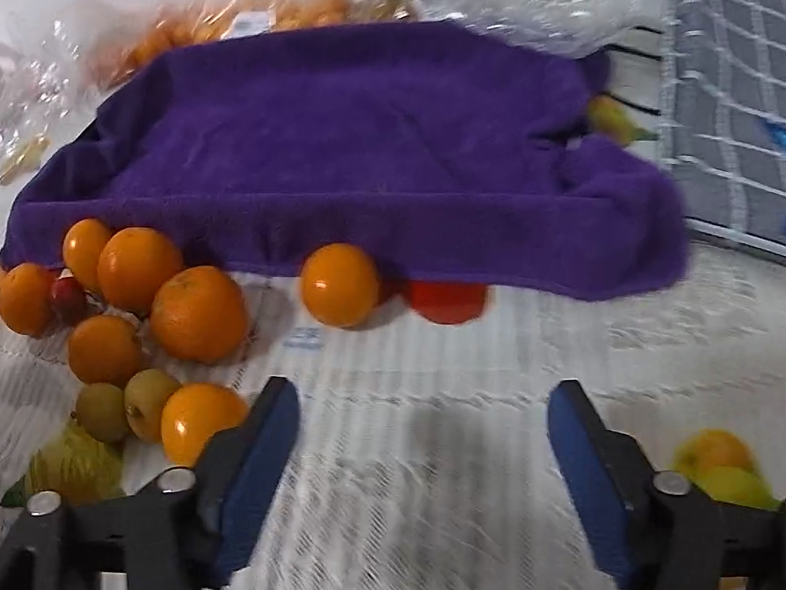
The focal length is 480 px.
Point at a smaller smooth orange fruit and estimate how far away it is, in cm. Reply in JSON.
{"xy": [341, 287], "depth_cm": 18.1}
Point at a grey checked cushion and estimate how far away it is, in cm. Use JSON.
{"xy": [751, 56], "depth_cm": 26.7}
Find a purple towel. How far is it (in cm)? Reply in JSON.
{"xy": [419, 143], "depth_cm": 25.6}
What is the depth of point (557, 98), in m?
0.250
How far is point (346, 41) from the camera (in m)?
0.332
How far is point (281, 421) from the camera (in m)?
0.101
